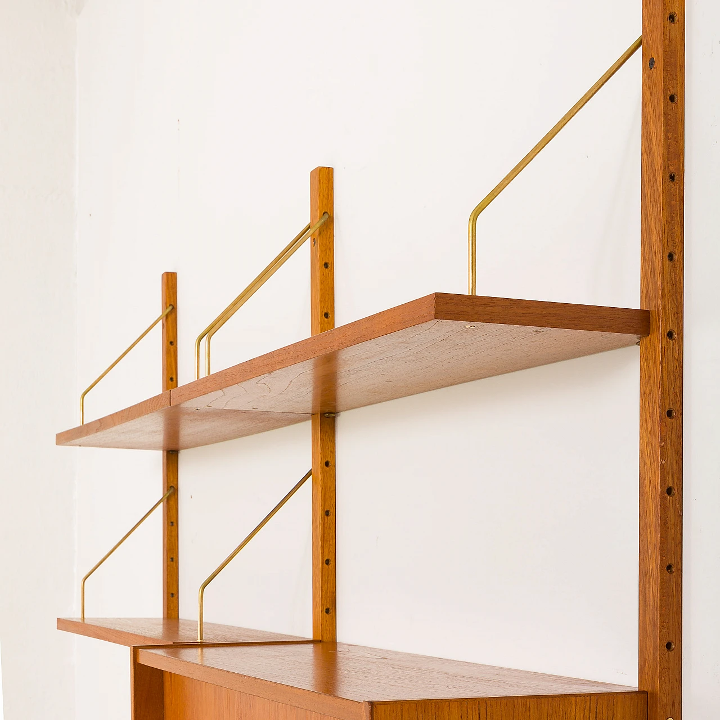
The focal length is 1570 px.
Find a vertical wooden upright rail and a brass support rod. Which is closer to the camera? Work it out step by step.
Vertical wooden upright rail: at (321, 419), depth ≈ 177.7 cm
Brass support rod: at (527, 161), depth ≈ 131.3 cm
Depths: 131.3 < 177.7
Closer: brass support rod
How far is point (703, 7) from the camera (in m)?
1.290
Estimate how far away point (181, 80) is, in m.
2.397
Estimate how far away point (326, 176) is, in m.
1.819
